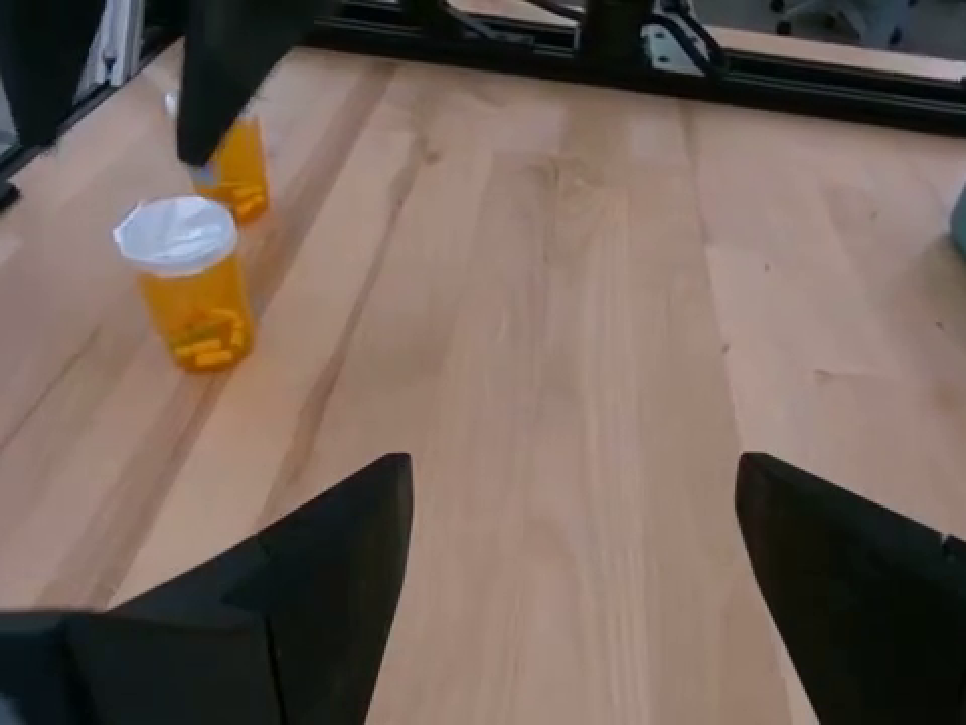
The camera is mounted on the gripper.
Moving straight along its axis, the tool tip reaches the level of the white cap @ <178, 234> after 6.5 in.
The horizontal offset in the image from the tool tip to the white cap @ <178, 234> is 5.7 in to the left.
